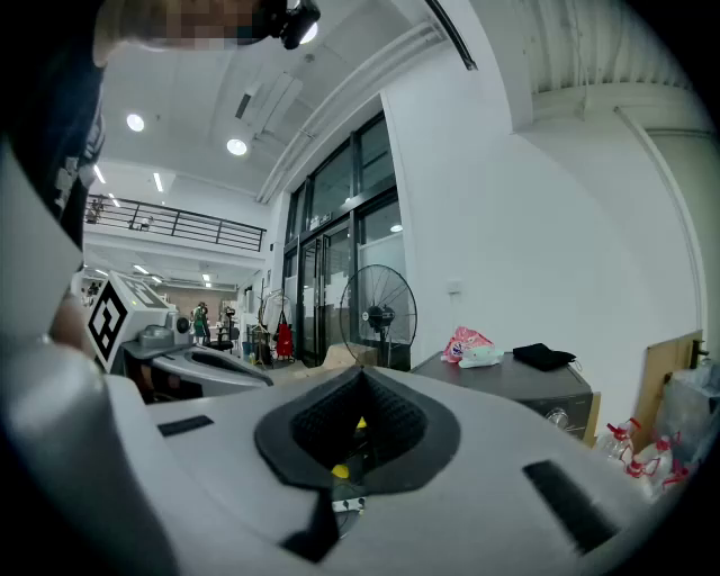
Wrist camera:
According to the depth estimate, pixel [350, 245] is 2.46 m from the camera.
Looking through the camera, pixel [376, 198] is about 2.22 m away.
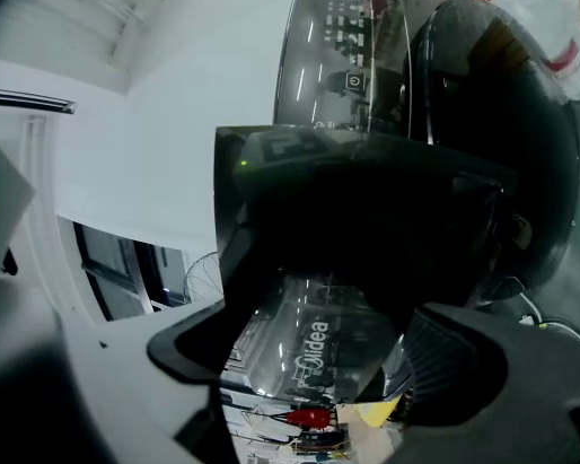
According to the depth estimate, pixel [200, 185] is 1.00 m from the camera.
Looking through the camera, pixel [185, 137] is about 0.92 m away.
